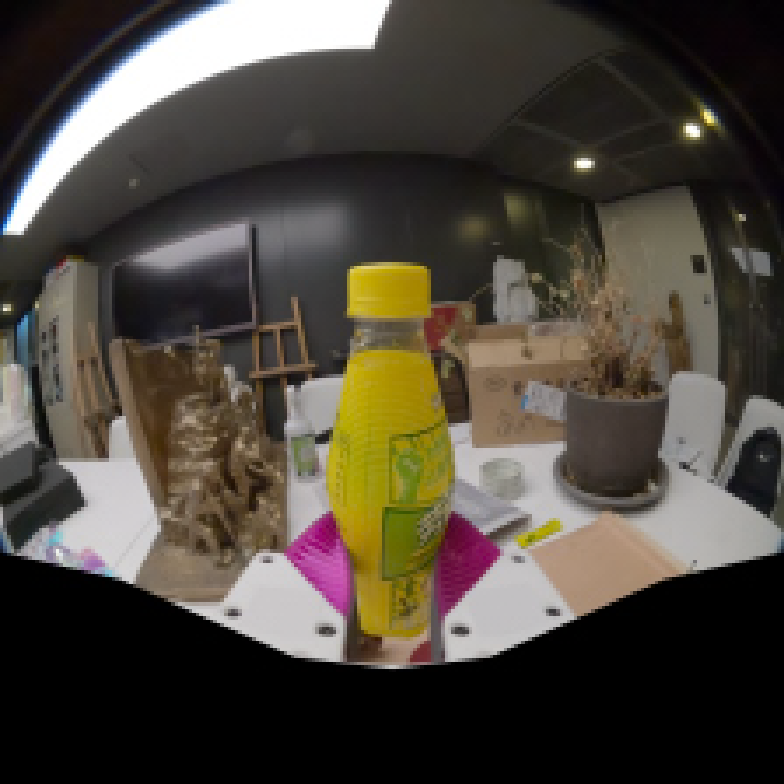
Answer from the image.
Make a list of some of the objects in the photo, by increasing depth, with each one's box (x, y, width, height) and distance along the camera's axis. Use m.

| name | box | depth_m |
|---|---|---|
| brown paper folder | [532, 511, 154, 105] | 0.303 |
| potted dried plant | [528, 228, 140, 269] | 0.383 |
| bronze sculpture | [108, 329, 179, 273] | 0.386 |
| clear bottle | [284, 388, 34, 92] | 0.665 |
| cardboard box | [466, 326, 122, 122] | 0.739 |
| white chair | [301, 374, 42, 64] | 1.668 |
| black television | [112, 224, 144, 122] | 1.946 |
| wooden easel | [248, 298, 67, 132] | 2.224 |

